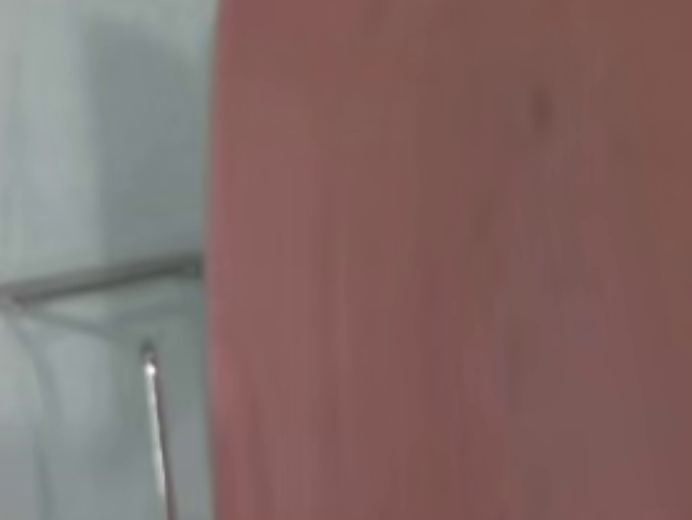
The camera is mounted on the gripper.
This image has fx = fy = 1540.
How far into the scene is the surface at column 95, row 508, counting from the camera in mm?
~347 millimetres

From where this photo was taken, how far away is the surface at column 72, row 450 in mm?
~346 millimetres

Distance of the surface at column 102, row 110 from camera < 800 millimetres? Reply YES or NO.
YES

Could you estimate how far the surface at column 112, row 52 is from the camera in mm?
~359 millimetres

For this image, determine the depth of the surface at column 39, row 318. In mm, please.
~347 millimetres

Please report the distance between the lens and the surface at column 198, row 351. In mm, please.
~358 millimetres

